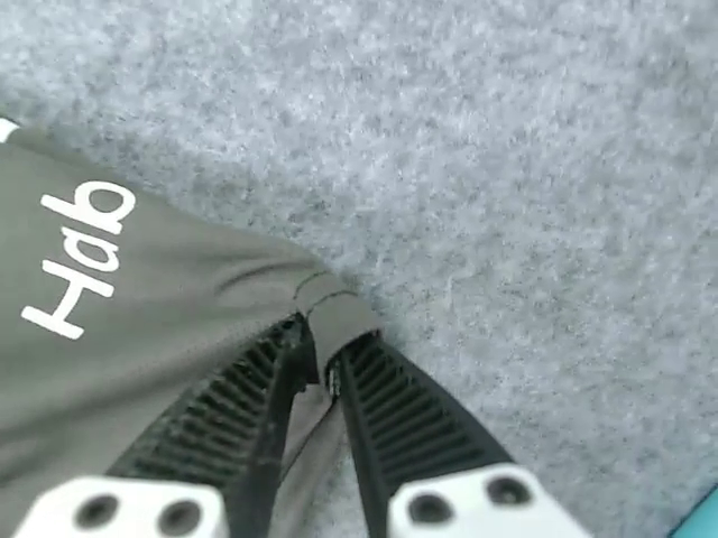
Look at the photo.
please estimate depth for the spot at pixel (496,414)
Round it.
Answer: Somewhere near 17 cm.
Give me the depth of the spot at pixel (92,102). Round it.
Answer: Its depth is about 14 cm.
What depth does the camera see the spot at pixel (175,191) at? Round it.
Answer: Roughly 15 cm from the viewpoint.
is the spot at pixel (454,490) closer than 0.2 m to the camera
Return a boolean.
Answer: true
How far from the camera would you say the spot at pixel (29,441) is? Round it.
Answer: 15 cm from the camera.
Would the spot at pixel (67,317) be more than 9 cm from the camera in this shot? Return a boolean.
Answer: true
